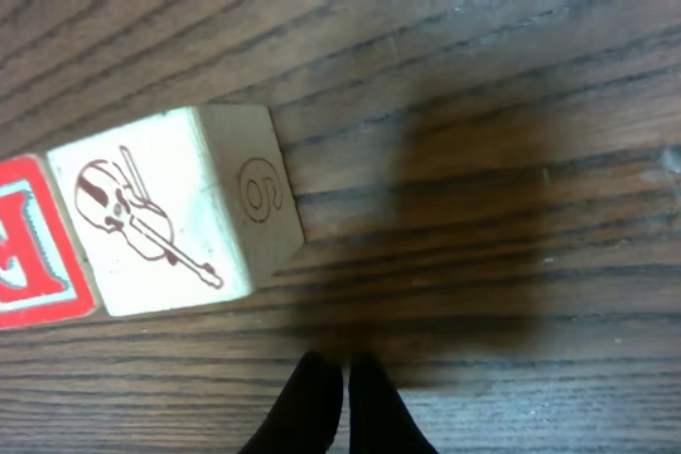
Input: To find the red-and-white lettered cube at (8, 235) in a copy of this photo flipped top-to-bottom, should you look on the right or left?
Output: left
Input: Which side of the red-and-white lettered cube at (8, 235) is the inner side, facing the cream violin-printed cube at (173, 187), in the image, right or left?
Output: right
